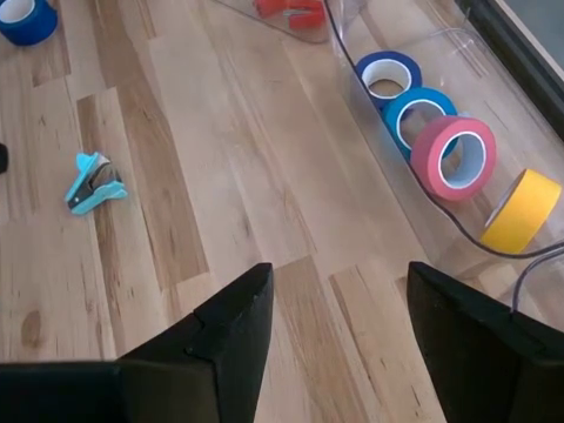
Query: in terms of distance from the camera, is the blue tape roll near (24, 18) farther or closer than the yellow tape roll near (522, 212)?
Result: farther
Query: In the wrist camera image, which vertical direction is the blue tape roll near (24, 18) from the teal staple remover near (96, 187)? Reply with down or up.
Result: up
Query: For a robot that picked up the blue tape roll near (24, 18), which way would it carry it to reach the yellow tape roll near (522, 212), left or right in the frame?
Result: right
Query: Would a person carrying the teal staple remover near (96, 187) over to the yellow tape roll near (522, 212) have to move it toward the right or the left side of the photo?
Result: right
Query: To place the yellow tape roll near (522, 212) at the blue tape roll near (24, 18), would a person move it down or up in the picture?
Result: up
